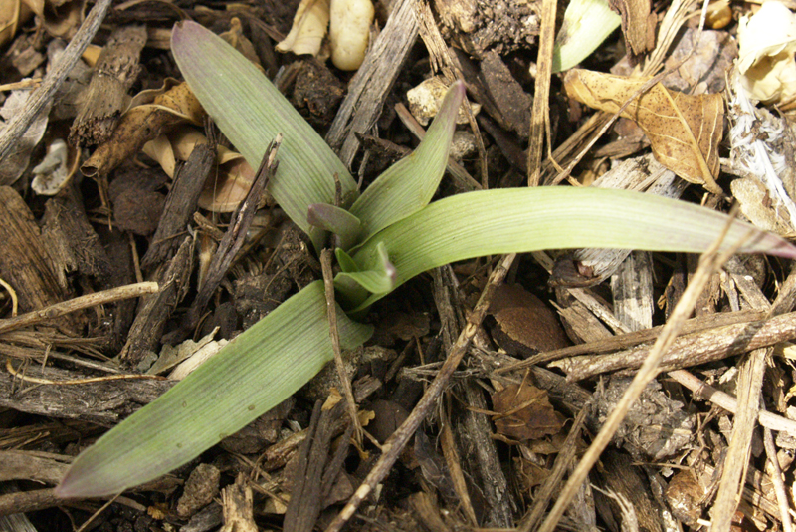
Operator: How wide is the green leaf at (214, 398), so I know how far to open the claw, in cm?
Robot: Approximately 1.6 cm.
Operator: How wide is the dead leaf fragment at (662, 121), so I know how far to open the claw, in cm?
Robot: Approximately 1.6 cm.
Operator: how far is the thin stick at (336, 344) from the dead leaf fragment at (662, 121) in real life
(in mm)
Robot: Roughly 111 mm.
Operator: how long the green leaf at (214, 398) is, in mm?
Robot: 76 mm.
